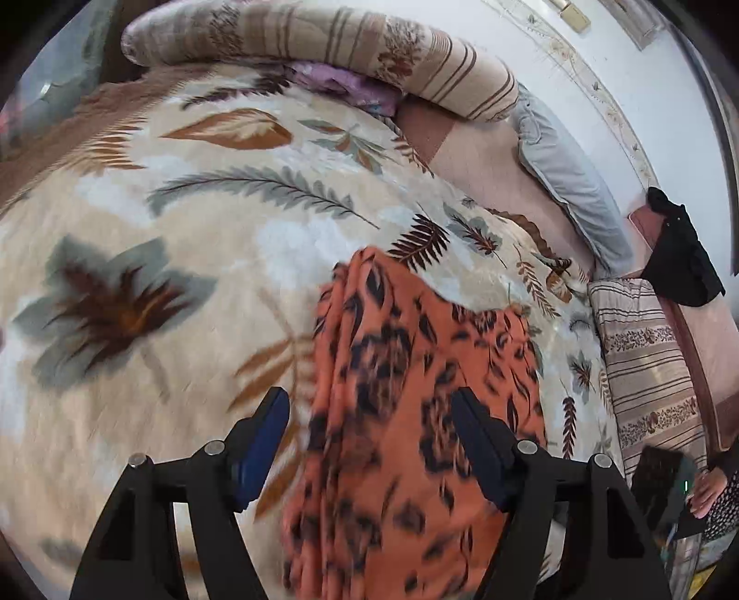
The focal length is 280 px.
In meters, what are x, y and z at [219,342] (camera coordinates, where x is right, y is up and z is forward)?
(-0.098, -0.017, 0.167)

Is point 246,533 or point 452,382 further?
point 452,382

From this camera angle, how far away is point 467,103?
36.9 cm

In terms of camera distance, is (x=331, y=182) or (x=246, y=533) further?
(x=331, y=182)

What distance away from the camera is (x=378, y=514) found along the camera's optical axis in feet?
0.40

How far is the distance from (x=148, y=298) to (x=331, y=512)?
0.17 metres

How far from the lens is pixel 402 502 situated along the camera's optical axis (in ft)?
0.43

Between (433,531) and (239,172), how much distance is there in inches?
13.81

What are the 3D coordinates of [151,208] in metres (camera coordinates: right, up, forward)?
(-0.187, 0.093, 0.177)

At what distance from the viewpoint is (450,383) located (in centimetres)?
19.2

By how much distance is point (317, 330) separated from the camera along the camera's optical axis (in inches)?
8.15

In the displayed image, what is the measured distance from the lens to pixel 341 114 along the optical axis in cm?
41.0

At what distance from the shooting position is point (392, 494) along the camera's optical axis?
5.16 inches

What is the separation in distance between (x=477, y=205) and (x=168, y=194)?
573mm

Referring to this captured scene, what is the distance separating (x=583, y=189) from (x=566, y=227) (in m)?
0.15

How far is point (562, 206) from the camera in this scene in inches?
22.12

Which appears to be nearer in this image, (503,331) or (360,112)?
(503,331)
